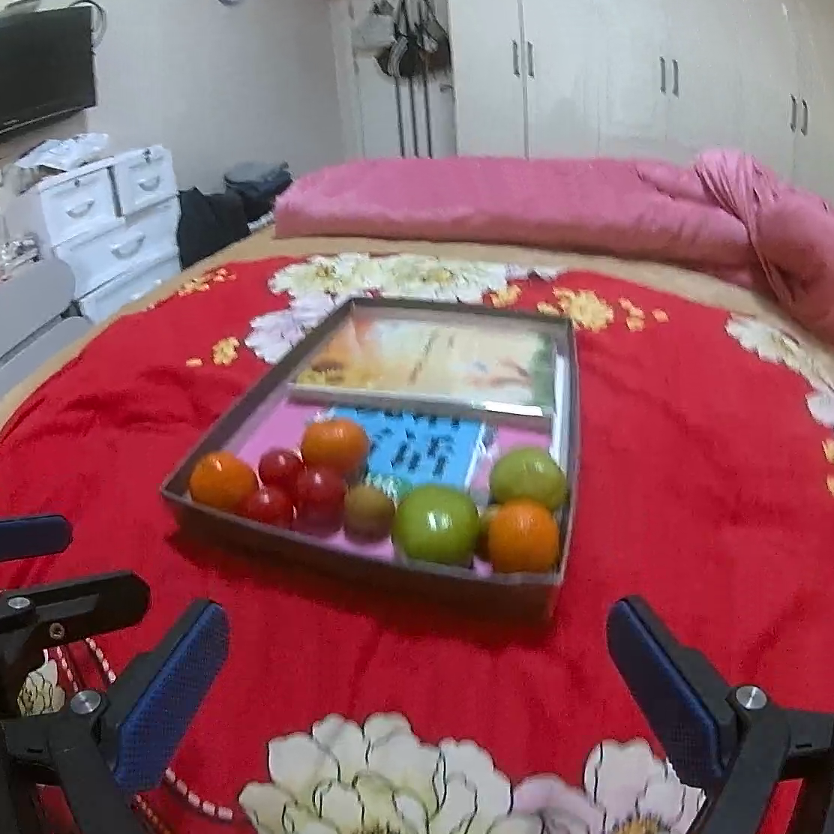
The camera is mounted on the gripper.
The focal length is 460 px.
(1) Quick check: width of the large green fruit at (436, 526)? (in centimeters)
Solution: Somewhere near 4.0 centimeters.
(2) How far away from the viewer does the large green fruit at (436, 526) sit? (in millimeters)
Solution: Somewhere near 205 millimeters.
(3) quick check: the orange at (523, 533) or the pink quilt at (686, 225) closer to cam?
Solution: The orange is nearer.
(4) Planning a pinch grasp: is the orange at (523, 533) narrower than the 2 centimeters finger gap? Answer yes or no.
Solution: No
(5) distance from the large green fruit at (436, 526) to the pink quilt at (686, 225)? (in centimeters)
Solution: I'd say 73.2 centimeters.
